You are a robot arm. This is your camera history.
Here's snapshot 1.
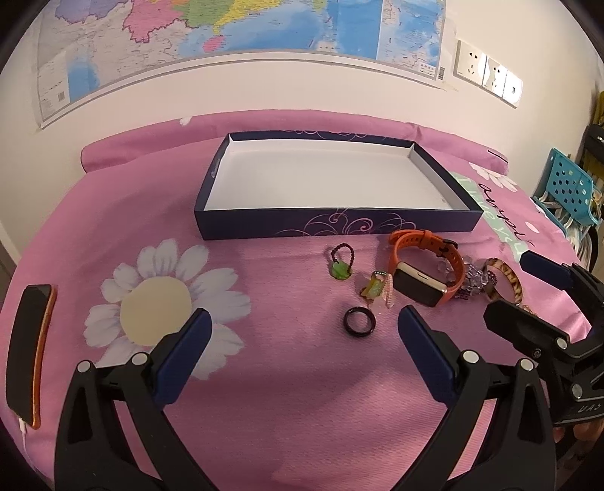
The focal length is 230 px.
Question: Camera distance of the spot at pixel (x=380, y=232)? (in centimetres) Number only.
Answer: 20.8

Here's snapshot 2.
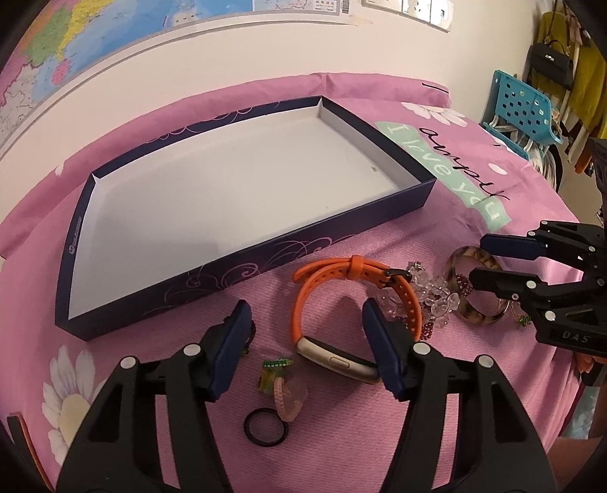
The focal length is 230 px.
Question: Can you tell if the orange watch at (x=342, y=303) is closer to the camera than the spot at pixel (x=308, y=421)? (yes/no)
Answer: no

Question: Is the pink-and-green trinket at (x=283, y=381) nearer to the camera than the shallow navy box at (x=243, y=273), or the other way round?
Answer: pink-and-green trinket

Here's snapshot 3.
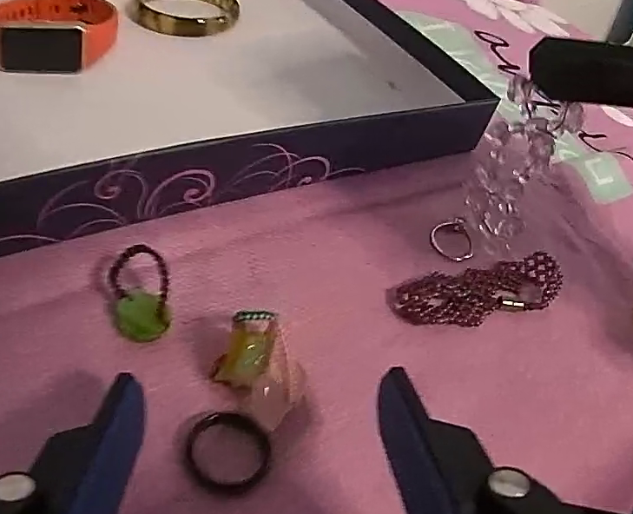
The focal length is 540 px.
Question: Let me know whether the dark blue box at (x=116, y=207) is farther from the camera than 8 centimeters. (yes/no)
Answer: yes

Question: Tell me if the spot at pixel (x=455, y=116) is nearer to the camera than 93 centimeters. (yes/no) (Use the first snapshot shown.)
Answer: yes

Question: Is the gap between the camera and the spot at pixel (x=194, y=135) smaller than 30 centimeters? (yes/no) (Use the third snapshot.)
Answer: yes

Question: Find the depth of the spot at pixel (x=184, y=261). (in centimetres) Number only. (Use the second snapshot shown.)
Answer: 14.3

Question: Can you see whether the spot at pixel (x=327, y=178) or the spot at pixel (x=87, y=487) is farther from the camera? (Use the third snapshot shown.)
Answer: spot at pixel (x=327, y=178)

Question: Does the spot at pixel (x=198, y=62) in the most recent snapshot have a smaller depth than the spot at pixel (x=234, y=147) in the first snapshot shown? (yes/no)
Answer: yes

